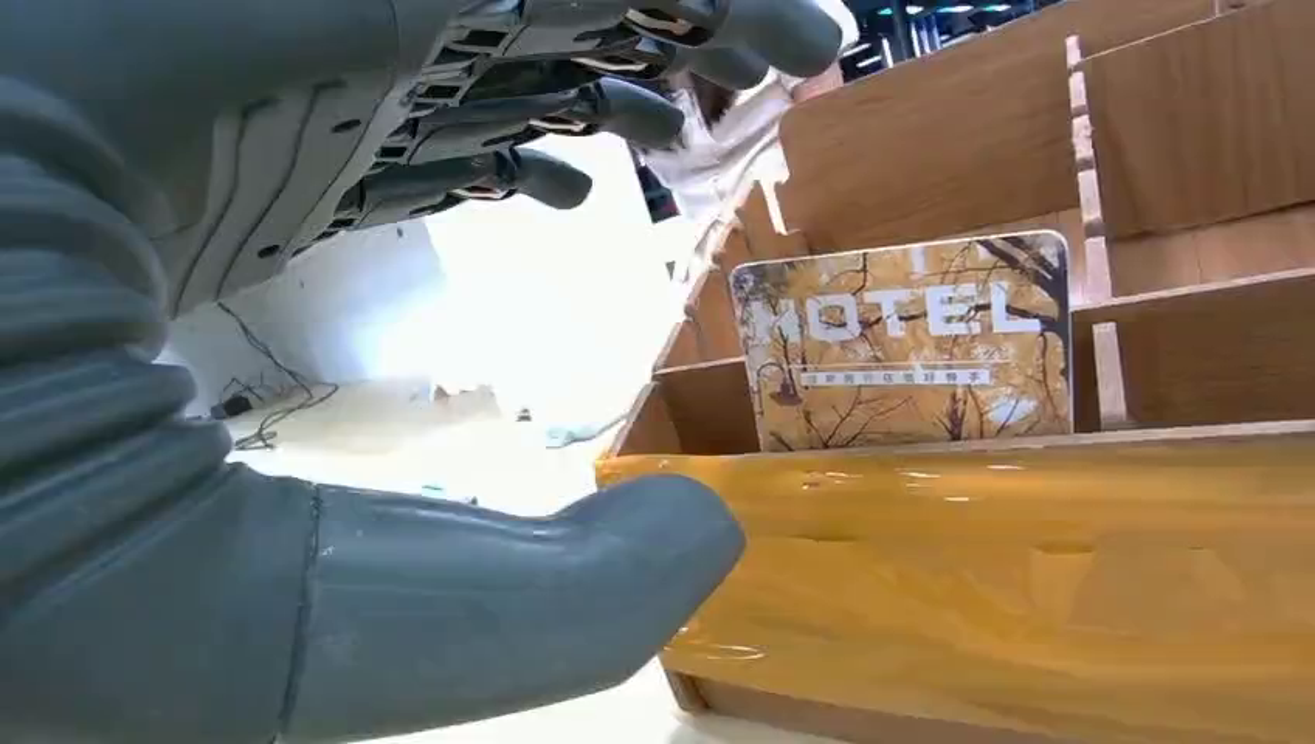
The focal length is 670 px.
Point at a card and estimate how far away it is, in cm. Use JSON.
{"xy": [907, 343], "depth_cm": 11.0}
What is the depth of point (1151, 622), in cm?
10.1
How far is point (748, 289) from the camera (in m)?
0.121
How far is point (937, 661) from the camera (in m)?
0.123
